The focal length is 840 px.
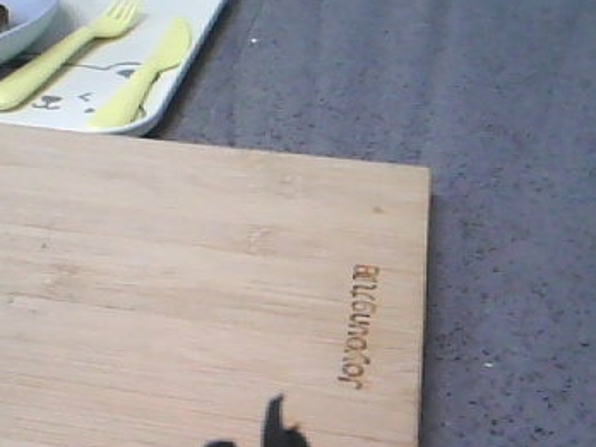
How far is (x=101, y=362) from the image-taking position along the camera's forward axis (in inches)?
11.59

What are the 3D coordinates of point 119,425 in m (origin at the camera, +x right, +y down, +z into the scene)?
(-0.059, 0.066, 0.271)

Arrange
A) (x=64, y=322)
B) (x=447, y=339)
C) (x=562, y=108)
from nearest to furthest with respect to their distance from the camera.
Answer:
1. (x=64, y=322)
2. (x=447, y=339)
3. (x=562, y=108)

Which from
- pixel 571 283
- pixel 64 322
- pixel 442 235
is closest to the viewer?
pixel 64 322

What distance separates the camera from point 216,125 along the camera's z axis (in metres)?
0.475

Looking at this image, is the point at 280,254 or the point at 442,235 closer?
the point at 280,254

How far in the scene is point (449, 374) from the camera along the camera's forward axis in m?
0.322

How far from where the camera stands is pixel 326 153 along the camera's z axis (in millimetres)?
455

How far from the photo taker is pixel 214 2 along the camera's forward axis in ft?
2.003

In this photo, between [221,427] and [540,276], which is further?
[540,276]

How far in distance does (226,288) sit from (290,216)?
0.057 metres

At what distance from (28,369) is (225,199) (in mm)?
127

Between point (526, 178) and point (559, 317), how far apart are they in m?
0.109

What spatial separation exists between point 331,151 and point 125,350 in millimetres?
195

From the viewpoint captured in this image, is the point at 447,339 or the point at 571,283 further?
the point at 571,283

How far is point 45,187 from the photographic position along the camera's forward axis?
1.263ft

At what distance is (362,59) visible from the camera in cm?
55.8

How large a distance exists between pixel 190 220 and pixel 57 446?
132mm

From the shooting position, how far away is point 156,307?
320 millimetres

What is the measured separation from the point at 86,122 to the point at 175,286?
0.164m

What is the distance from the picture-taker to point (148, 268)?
0.340m

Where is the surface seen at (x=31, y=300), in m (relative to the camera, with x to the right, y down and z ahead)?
(-0.103, 0.030, 0.320)

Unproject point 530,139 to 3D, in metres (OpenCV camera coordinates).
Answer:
(0.127, -0.045, 0.477)
